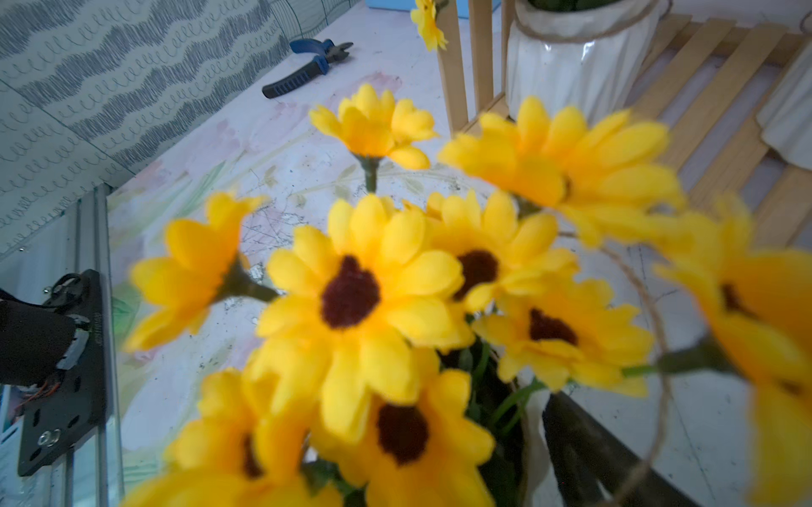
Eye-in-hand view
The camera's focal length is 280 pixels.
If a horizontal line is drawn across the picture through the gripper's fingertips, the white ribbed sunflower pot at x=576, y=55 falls above it.
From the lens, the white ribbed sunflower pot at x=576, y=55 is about 18 centimetres away.
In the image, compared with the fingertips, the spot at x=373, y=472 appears lower.
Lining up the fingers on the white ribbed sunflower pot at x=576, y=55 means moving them 11 centimetres to the right and 11 centimetres up.
